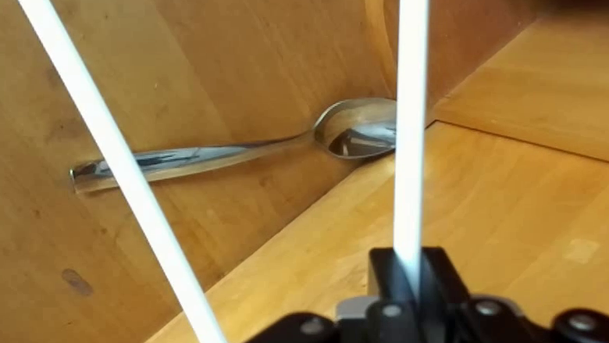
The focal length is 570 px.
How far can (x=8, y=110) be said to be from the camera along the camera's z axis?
10.72 inches

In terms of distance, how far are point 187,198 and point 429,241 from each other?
0.138 m

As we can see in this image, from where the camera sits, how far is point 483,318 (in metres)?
0.122

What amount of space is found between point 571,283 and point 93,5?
0.252m

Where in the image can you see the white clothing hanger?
(412, 123)

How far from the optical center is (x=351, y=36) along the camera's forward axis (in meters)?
0.360

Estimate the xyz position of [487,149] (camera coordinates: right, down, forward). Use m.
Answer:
(0.108, -0.013, 0.339)

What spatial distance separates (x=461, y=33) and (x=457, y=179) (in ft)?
0.361

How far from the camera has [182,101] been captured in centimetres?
31.4

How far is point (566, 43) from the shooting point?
0.375 metres

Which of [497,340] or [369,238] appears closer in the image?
[497,340]

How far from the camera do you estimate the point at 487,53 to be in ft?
1.314

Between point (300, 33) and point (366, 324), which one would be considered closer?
point (366, 324)

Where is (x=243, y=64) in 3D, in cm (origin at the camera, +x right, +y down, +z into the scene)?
(-3.4, -6.0, 32.7)

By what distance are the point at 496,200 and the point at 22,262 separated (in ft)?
0.812

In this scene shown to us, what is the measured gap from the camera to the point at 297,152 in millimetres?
359

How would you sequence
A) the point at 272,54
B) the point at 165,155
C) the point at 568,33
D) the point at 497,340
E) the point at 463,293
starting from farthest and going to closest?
the point at 568,33 > the point at 272,54 > the point at 165,155 > the point at 463,293 > the point at 497,340

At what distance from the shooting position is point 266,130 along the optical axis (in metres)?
0.344

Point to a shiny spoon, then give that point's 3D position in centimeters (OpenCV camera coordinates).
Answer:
[227, 153], at (-4.3, -1.0, 32.5)
